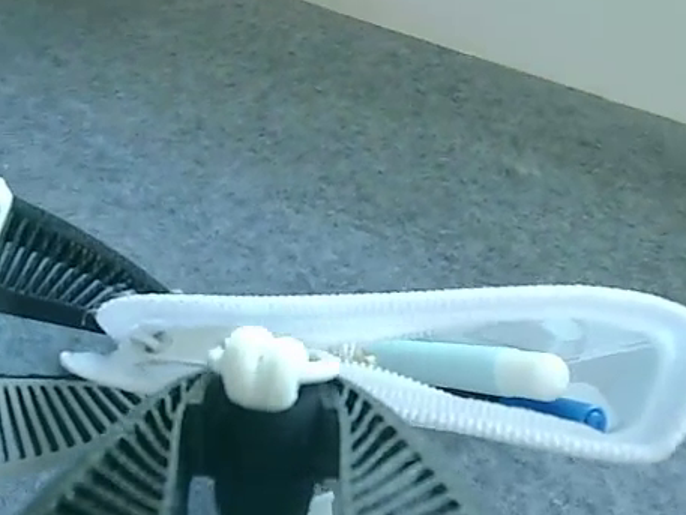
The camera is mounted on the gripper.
Query: Let me check the distance from the point at (673, 6) to the point at (35, 340). Measure in millimeters. Digits only.
Result: 449
Query: Which one is deeper in the image, the point at (361, 249) or the point at (410, 50)?
Result: point at (410, 50)
Query: How far into the scene is the point at (48, 448), counting from the camera (millimeters)? Digits only.
Result: 140
